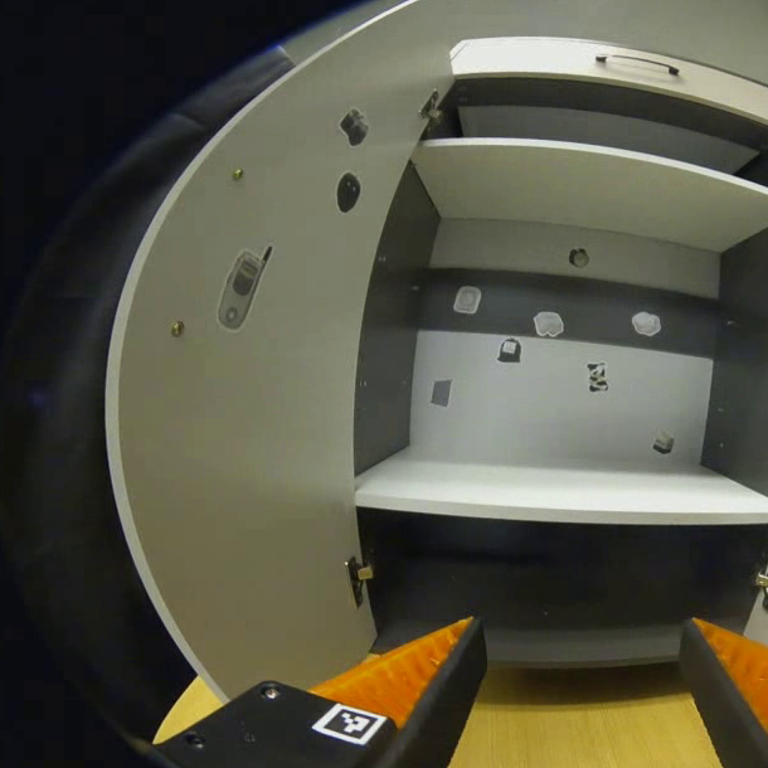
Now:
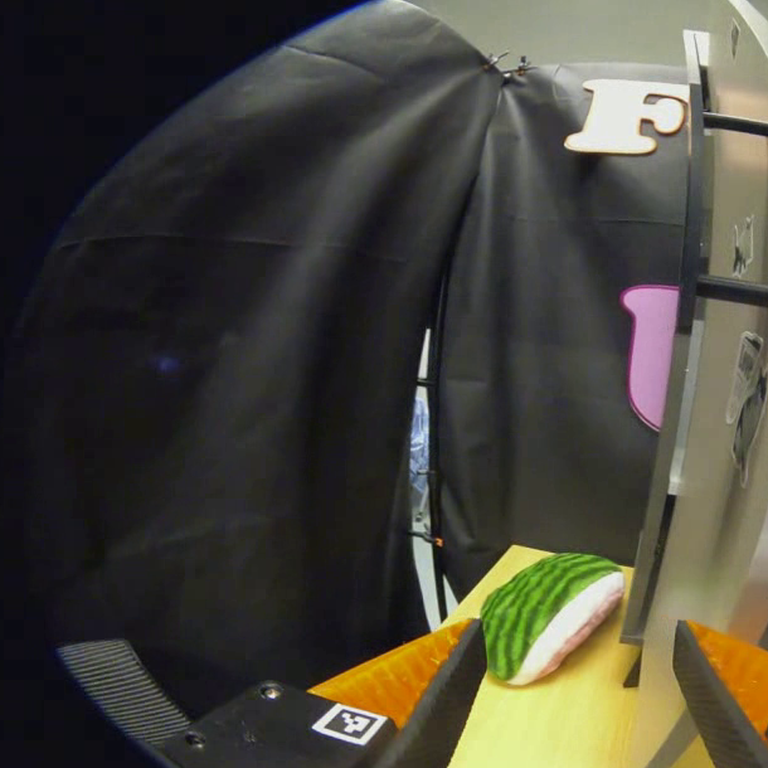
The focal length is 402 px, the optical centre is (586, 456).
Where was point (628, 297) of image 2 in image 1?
hidden
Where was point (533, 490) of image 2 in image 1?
hidden
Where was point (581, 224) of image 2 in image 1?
hidden
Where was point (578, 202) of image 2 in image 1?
hidden
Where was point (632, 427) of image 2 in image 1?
hidden
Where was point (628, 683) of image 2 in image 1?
hidden
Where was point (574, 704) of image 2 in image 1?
hidden
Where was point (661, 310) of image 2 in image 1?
hidden
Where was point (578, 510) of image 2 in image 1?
hidden
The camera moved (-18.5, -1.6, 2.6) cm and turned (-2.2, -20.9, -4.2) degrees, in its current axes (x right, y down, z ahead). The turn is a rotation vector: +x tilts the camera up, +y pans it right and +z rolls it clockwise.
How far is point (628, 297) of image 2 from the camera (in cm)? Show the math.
Match in image 1: hidden, so can't triangulate
Estimated depth ≈ 63.1 cm
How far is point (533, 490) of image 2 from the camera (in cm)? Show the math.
Match in image 1: hidden, so can't triangulate
Estimated depth ≈ 76.8 cm
